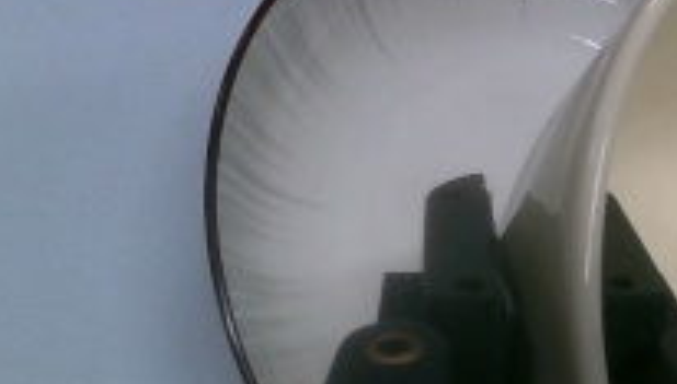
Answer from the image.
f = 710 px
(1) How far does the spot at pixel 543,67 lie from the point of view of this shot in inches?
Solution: approx. 7.7 inches
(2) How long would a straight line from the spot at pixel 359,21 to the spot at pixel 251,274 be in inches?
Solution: approx. 2.8 inches
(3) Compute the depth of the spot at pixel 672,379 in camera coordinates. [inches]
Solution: approx. 2.4 inches
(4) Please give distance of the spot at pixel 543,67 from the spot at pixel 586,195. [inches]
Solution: approx. 5.3 inches
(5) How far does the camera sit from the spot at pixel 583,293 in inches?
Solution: approx. 2.7 inches
